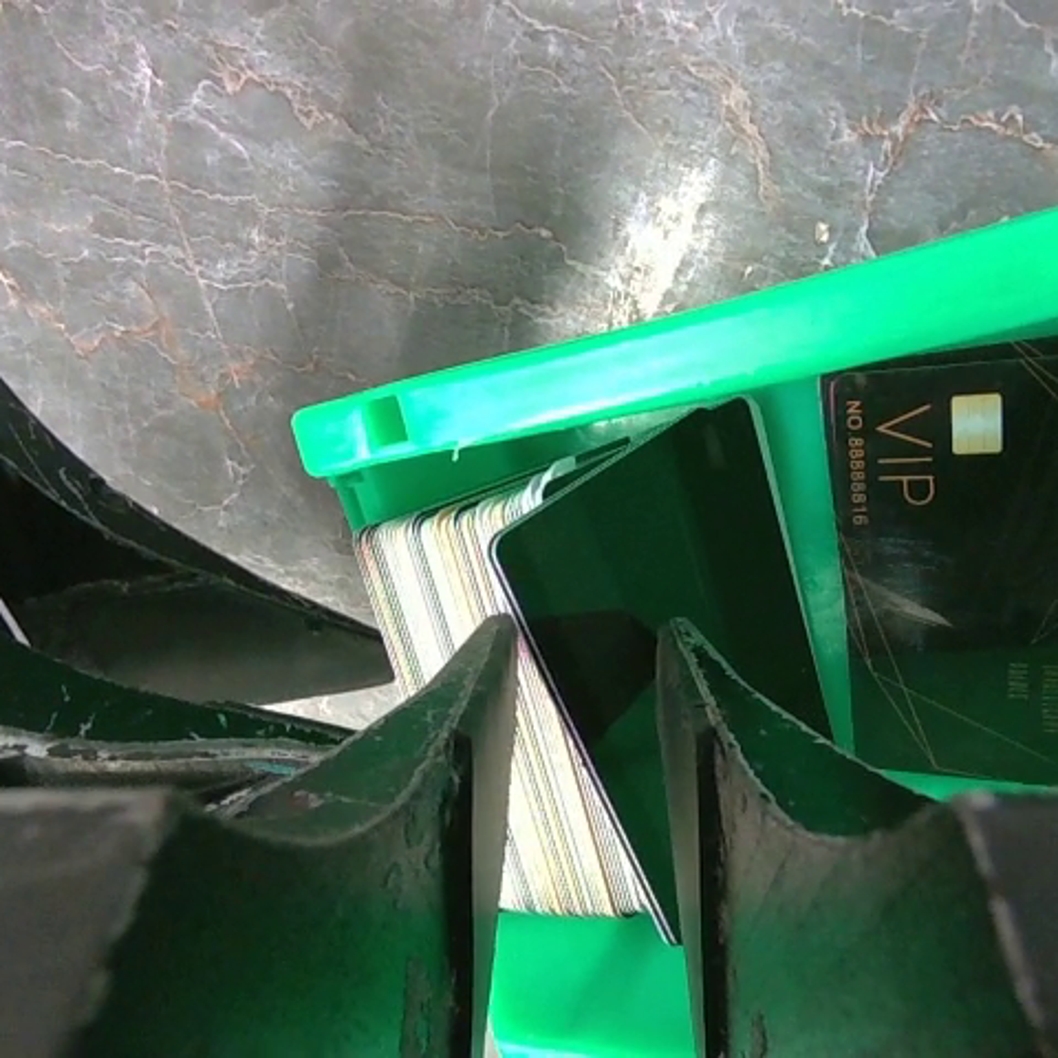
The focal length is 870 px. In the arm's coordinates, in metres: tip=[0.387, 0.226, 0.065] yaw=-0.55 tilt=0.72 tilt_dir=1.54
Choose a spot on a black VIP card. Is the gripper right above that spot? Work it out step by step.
Black VIP card: pixel (992, 468)
Where the gripper would land: (583, 634)
Error right in the picture: about 0.062 m
Error up in the picture: about 0.026 m
Picture right, in the arm's axes = (cos(yaw), sin(yaw)) = (cos(-0.55), sin(-0.55)) = (0.853, -0.523)
Picture up, in the arm's axes = (-sin(yaw), cos(yaw)) = (0.523, 0.853)
Move = error right * picture right + error up * picture up = 0.062 * (0.853, -0.523) + 0.026 * (0.523, 0.853) = (0.066, -0.010) m
Goal = tip + move = (0.387, 0.226) + (0.066, -0.010) = (0.453, 0.216) m
Length of the move = sqrt(0.066^2 + (-0.010)^2) = 0.067 m
Lined up (within 0.02 m)? 0.067 >= 0.02, so no
